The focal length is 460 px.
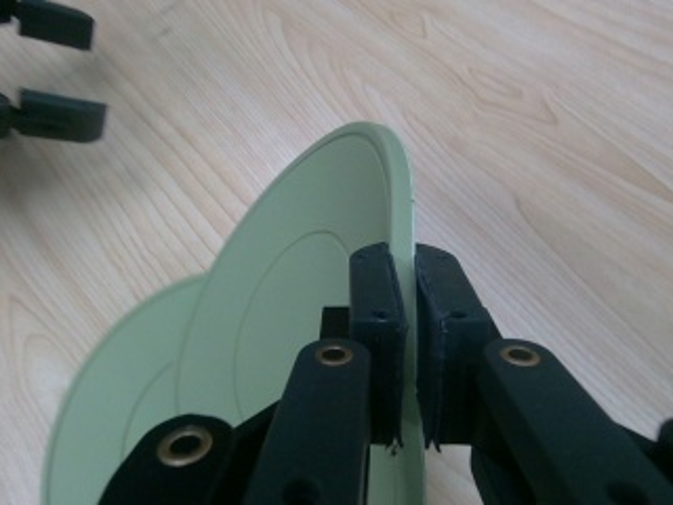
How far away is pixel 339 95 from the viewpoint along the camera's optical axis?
274 millimetres

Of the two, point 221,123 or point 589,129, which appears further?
point 221,123

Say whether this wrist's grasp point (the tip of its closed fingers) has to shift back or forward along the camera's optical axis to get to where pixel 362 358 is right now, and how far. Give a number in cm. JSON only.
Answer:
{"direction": "back", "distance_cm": 4.1}

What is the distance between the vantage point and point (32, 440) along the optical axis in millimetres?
227

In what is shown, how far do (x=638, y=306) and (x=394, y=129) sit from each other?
150mm

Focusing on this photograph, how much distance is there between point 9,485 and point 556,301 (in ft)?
0.878

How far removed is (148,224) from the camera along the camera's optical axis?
0.870 ft

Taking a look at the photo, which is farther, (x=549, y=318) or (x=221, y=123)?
(x=221, y=123)

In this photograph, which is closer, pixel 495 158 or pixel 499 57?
pixel 495 158

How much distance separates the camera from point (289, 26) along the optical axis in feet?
1.010

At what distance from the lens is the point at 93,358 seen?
0.233 m

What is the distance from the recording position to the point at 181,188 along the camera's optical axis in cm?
27.1

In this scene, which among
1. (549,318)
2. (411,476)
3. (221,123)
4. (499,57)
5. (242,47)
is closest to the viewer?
(411,476)

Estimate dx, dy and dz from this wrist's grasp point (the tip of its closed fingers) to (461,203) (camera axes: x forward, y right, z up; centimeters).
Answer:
(11.8, 4.9, 3.2)

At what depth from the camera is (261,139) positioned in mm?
273

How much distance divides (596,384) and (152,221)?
0.782 ft

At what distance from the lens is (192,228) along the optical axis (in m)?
0.258

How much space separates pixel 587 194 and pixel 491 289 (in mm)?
69

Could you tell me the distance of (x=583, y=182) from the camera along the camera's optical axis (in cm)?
22.0

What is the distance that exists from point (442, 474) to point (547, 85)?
0.208 metres

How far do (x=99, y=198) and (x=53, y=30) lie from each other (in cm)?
11.9

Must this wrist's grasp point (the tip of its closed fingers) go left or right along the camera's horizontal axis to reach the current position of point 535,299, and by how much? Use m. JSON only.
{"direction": "right", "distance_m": 0.076}

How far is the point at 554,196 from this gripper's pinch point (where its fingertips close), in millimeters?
147

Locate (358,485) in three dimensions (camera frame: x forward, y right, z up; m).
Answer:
(0.048, 0.002, -0.025)

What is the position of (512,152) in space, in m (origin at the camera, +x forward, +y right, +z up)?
(0.235, 0.092, 0.052)

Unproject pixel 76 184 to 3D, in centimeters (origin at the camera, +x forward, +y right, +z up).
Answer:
(29.0, -16.0, 4.2)

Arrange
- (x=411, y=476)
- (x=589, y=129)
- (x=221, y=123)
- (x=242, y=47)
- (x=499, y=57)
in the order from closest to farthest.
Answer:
1. (x=411, y=476)
2. (x=589, y=129)
3. (x=499, y=57)
4. (x=221, y=123)
5. (x=242, y=47)
